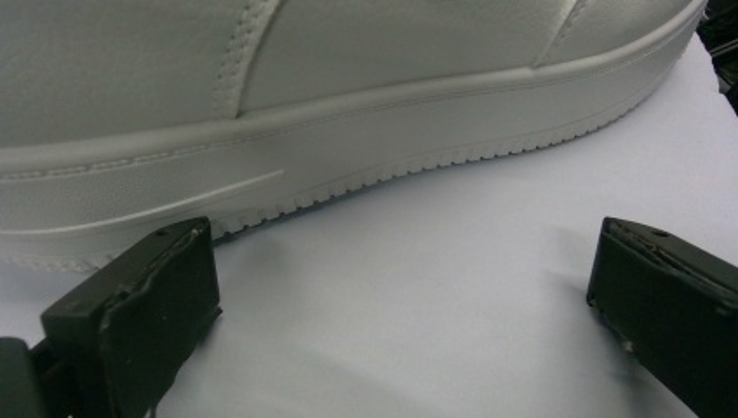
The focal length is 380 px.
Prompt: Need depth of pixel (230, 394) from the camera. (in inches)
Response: About 3.3 in

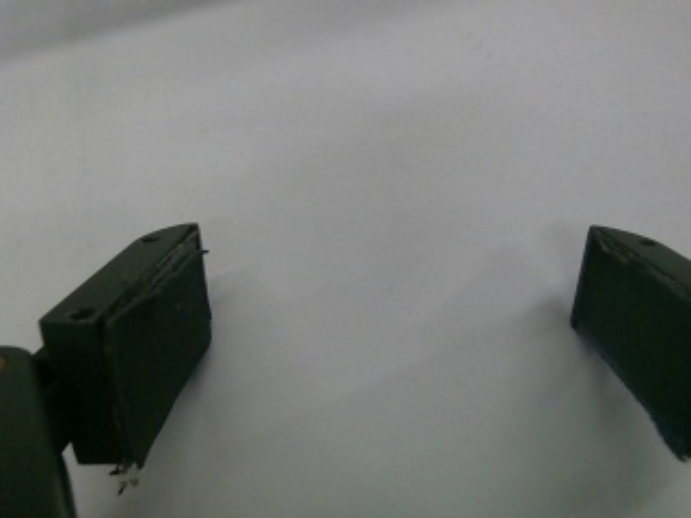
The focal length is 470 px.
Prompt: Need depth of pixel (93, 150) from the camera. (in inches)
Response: About 5.1 in

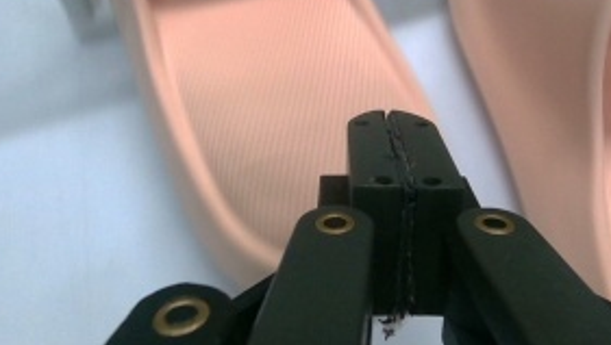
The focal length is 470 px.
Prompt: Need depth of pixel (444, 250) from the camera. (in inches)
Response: About 3.2 in

